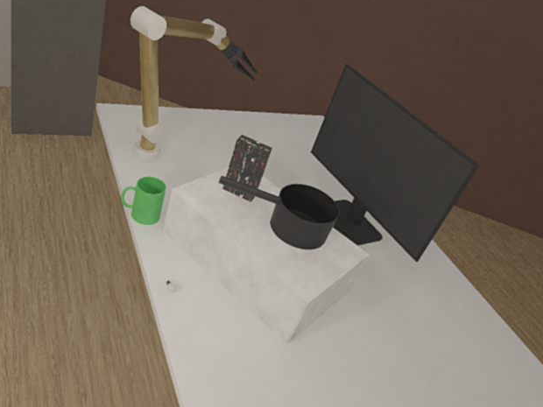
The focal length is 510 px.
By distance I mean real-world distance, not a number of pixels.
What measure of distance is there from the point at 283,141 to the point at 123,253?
1068 mm

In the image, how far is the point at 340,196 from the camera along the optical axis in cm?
191.4

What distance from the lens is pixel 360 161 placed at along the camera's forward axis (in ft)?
5.576

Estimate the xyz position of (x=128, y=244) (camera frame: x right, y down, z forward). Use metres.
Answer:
(-0.754, 0.217, 2.646)

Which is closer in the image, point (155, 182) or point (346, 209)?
point (155, 182)

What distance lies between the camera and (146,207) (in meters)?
1.438

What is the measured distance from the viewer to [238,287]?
4.402ft

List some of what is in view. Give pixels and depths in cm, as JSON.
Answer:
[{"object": "monitor", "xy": [388, 166], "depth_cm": 160.2}, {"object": "pot", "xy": [302, 207], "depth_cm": 147.4}, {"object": "box", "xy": [247, 164], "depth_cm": 139.4}, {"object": "mug", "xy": [146, 202], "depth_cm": 142.8}]

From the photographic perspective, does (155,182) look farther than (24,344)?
No

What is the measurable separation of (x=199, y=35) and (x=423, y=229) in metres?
0.967

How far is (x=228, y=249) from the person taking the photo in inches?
52.00

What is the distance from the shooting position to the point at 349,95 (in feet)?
5.600

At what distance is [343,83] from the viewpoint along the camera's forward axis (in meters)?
1.720

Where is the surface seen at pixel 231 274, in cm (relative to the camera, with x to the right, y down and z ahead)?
(-10.6, 18.7, 134.3)

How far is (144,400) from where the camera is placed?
201.5 cm

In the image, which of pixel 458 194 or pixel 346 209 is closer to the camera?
pixel 458 194

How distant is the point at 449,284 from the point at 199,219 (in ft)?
2.856

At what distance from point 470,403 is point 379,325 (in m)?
0.288
